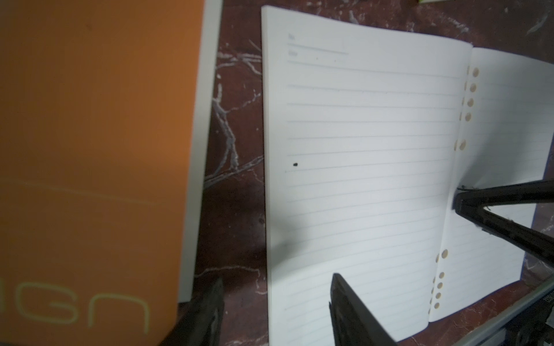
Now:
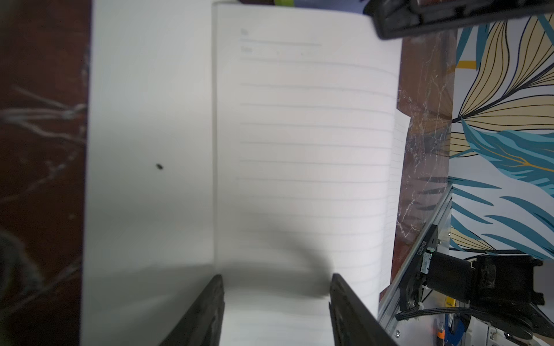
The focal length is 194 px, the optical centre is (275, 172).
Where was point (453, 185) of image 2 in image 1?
out of view
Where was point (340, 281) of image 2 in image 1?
on the gripper
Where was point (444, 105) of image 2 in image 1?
out of view
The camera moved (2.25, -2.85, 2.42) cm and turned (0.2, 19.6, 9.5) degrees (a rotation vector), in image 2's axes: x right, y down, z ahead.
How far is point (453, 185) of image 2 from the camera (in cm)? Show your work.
Match in image 1: out of view, so can't triangulate
Estimated depth ≈ 55.8 cm
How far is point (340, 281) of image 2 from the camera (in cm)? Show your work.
Match in image 1: it moves with the camera, so can't triangulate
Estimated depth ≈ 8.6 cm
